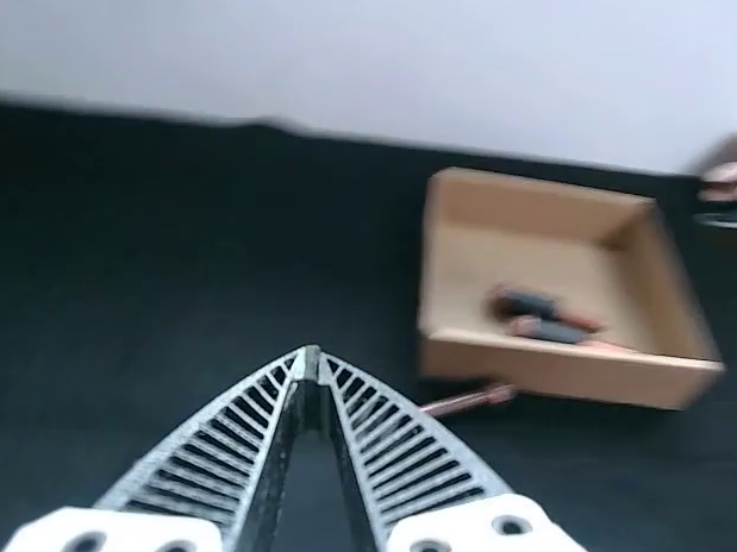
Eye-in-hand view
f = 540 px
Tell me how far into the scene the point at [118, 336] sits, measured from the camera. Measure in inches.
11.1
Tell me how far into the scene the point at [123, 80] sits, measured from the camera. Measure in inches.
17.1
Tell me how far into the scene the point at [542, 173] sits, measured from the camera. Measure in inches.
18.7
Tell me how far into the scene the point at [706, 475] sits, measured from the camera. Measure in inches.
11.4
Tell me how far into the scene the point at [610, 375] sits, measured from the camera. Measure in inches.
11.8
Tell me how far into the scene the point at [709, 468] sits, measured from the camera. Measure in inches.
11.5
